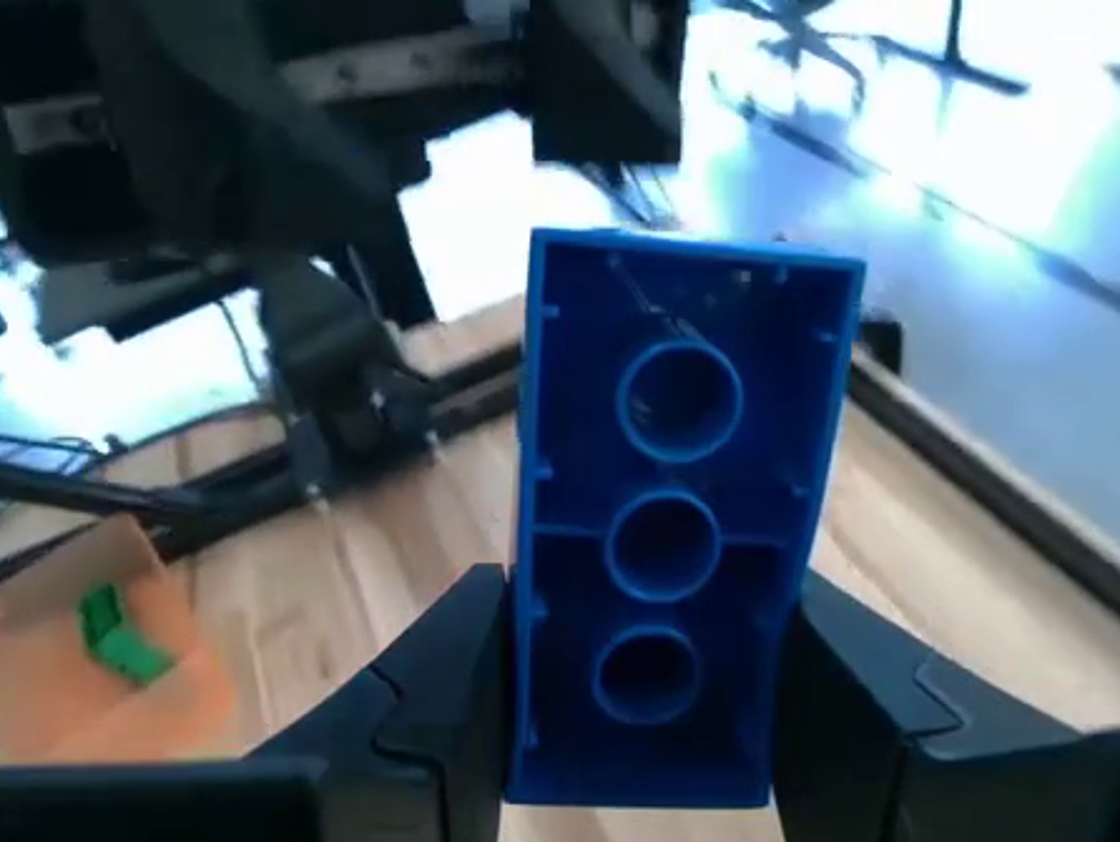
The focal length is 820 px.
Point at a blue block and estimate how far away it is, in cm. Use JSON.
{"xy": [689, 335], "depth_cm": 8.3}
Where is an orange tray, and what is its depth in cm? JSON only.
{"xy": [31, 652], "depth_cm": 59.0}
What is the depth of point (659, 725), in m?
0.10
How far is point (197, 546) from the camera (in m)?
0.67
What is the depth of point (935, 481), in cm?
57.5
